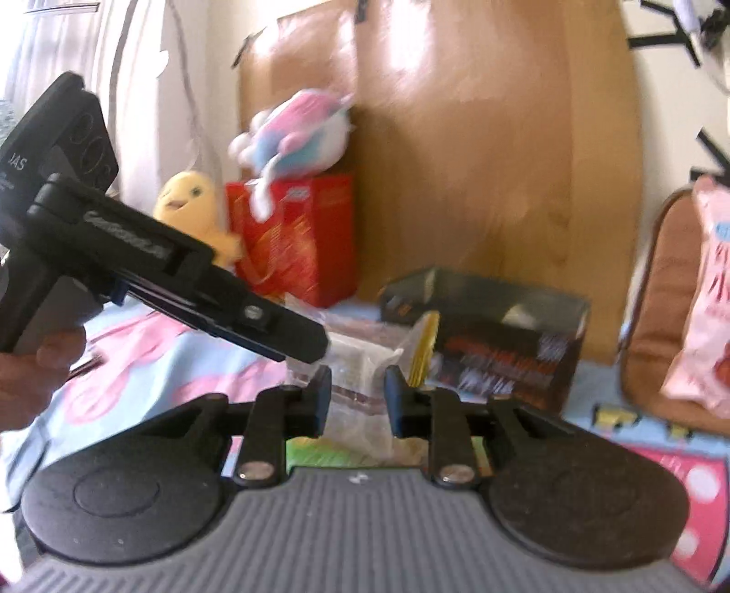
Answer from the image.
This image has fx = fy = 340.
**Question:** Which one is deeper in the image, point x=455, y=300 or point x=317, y=248?
**Answer:** Point x=317, y=248

**Question:** camera to the pastel plush toy at x=297, y=132 distance pls
**Answer:** About 40.1 cm

**Question:** For this image, determine the depth of the yellow chick plush at x=191, y=205.
**Answer:** About 45.3 cm

**Question:** How much deeper does point x=627, y=277 sit in the image than point x=534, y=429?
**Answer:** About 24.3 cm

**Question:** Estimate how far from the lens point x=190, y=148 is.
**Answer:** About 69.6 cm

**Question:** Can you estimate how far the pastel plush toy at x=297, y=132 is from the yellow chick plush at x=191, y=205?
**Answer:** About 19.4 cm

**Question:** how far apart point x=627, y=277 and point x=455, y=300
**Answer:** About 22.8 cm

